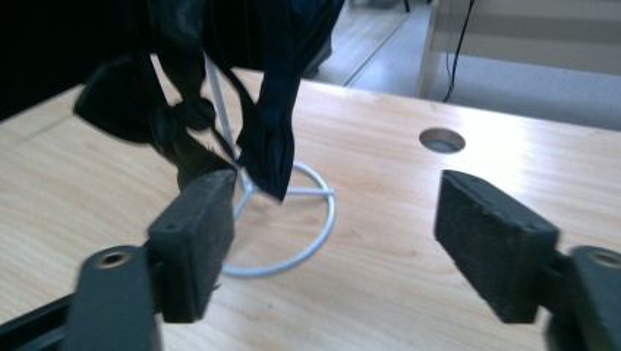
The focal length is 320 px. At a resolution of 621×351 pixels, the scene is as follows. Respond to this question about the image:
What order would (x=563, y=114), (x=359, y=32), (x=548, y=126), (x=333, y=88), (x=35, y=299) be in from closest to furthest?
1. (x=35, y=299)
2. (x=548, y=126)
3. (x=333, y=88)
4. (x=563, y=114)
5. (x=359, y=32)

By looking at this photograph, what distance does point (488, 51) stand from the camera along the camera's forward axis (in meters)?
1.247

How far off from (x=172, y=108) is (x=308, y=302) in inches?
6.06

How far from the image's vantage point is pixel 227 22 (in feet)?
4.250

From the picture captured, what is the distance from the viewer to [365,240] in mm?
260

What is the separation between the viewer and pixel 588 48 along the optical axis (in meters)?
1.114

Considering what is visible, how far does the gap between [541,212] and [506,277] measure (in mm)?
255

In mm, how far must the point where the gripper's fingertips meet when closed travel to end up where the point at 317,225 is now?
165

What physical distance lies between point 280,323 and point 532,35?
1396mm

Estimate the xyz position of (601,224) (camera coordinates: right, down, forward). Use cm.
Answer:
(24.0, 4.1, 26.1)

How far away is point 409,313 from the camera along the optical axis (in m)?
0.214

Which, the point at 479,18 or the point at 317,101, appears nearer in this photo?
the point at 317,101

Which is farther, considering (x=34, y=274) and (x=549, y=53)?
(x=549, y=53)

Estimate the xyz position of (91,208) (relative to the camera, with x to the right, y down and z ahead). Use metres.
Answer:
(-0.208, 0.032, 0.302)

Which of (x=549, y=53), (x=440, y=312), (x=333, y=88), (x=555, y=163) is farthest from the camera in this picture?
(x=549, y=53)

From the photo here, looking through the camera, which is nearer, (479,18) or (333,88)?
(333,88)

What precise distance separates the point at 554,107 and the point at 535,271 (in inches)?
74.77

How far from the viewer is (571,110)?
1.512m

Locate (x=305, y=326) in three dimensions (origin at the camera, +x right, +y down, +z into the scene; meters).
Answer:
(-0.003, 0.101, 0.211)

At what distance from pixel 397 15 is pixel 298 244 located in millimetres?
2968

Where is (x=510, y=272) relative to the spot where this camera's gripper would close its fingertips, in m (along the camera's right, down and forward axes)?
(0.035, 0.015, -0.044)

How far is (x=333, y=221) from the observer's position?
0.273m

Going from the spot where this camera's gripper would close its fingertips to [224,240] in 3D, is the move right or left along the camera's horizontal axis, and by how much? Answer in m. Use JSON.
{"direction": "left", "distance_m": 0.033}

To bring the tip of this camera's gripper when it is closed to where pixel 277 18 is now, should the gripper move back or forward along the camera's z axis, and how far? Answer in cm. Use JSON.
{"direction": "forward", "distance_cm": 2.9}

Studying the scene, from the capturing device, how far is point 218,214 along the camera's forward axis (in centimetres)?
8.5

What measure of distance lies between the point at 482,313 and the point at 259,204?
19.4 centimetres

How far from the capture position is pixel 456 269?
0.775 ft
